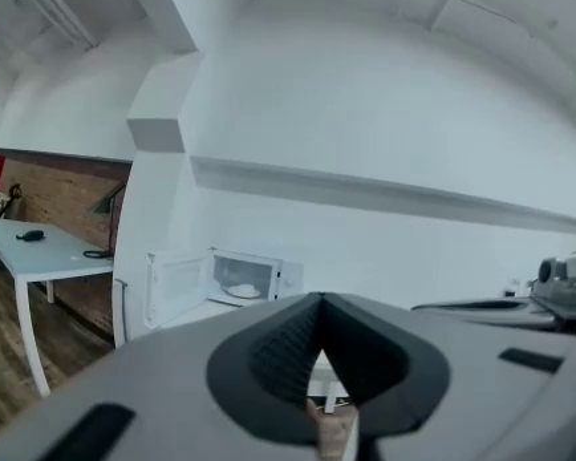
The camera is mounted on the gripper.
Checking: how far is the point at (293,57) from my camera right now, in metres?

1.053 m or so.

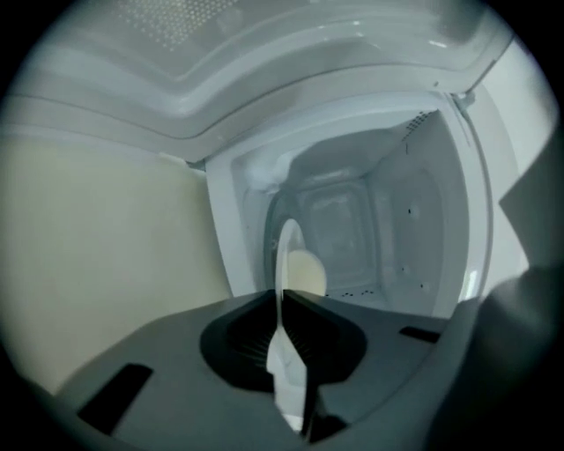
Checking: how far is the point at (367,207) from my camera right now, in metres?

0.274 m or so.

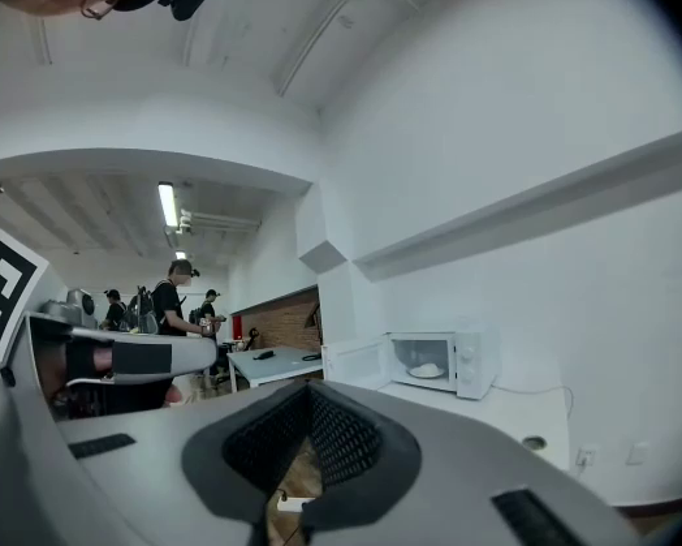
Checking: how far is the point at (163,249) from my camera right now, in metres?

4.363 m or so.

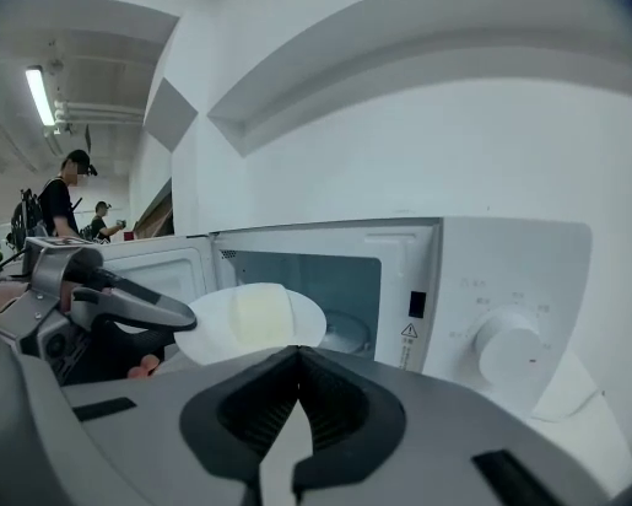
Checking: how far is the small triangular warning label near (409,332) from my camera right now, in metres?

0.138 m or so.

